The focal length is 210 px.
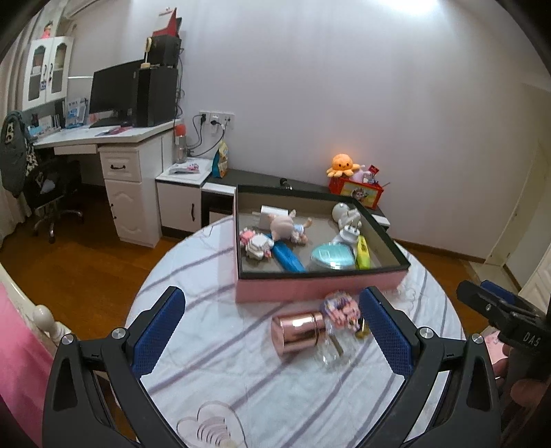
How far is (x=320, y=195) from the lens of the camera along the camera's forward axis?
18.40 inches

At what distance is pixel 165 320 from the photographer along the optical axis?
0.083 meters

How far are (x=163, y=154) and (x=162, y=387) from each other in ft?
4.217

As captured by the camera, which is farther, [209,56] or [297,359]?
[209,56]

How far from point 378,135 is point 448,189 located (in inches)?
35.73

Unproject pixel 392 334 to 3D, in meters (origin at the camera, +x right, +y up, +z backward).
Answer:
(0.052, -0.046, -0.070)

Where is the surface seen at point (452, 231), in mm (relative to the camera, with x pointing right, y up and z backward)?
(1932, -54, -1636)

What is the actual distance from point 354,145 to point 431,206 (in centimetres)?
97.4

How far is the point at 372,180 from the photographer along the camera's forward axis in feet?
4.426

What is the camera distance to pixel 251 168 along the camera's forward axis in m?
1.463

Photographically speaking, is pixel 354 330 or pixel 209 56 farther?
pixel 209 56

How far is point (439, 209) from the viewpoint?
151.8 cm

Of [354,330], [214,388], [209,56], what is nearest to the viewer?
[214,388]

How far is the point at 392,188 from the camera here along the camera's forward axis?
1.471m

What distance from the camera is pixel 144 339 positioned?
0.207 feet

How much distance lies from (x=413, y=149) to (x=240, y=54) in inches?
55.06

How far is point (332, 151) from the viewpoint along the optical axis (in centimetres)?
136.1

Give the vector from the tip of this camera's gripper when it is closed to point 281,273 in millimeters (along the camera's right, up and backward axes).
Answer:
(13, -20, -117)

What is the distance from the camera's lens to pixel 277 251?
0.343m

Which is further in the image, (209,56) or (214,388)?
(209,56)

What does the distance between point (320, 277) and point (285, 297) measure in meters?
0.054

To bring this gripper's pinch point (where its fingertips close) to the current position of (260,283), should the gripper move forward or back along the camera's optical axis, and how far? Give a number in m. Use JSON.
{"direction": "forward", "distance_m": 0.119}

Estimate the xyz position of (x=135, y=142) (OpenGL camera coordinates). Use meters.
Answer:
(-0.684, 0.425, -0.861)

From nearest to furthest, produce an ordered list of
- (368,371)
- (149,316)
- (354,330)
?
(149,316), (368,371), (354,330)

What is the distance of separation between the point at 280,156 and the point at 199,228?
729 mm

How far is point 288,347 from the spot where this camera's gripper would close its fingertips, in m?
0.120

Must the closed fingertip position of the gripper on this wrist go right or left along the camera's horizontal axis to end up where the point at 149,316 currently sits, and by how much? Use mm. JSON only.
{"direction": "left", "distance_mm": 53}
